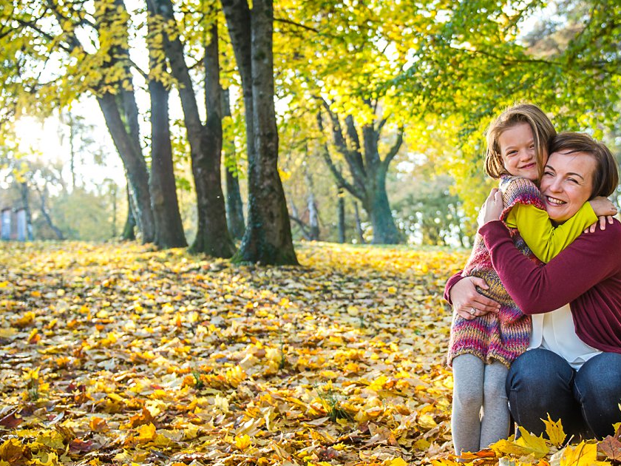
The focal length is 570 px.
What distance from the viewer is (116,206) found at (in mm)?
41901

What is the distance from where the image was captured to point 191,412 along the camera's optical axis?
11.5 feet

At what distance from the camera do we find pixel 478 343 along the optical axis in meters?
2.26

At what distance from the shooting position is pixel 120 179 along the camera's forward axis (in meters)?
36.7

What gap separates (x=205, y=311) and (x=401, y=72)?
519 cm

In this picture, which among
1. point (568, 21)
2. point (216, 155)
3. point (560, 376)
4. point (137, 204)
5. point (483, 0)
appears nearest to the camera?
point (560, 376)

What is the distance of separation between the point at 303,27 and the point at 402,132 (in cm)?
958

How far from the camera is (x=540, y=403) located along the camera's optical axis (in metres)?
2.04

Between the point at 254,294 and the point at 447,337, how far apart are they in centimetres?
234

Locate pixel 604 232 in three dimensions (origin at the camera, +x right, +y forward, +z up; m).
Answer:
(1.08, 2.01, 0.00)

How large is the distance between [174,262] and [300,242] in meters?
6.56

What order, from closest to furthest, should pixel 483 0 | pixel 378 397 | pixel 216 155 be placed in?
1. pixel 378 397
2. pixel 483 0
3. pixel 216 155

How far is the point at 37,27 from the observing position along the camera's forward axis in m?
9.06

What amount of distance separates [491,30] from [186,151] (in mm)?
7881

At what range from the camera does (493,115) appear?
28.1 feet

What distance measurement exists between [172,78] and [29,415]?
828 cm

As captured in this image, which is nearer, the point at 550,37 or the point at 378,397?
the point at 378,397

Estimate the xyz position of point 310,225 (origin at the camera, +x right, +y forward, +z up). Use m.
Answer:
(0.06, 28.35, 0.36)

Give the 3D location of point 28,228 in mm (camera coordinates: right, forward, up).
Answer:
(-15196, 32779, 250)

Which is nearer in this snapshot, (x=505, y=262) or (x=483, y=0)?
(x=505, y=262)

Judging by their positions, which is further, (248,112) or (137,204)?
(137,204)

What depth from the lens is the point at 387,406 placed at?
11.5ft

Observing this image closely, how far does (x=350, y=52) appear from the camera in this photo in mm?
10634
